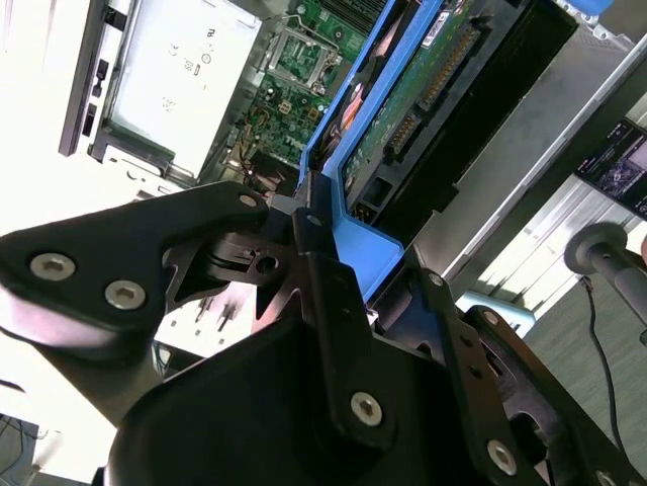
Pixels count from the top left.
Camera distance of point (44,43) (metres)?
0.267 metres
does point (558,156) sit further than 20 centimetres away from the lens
yes
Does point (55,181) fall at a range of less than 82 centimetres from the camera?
yes
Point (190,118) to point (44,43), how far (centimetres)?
10.2 centimetres
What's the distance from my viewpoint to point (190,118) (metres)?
0.305 metres
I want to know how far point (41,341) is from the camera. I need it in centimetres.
6.4 centimetres
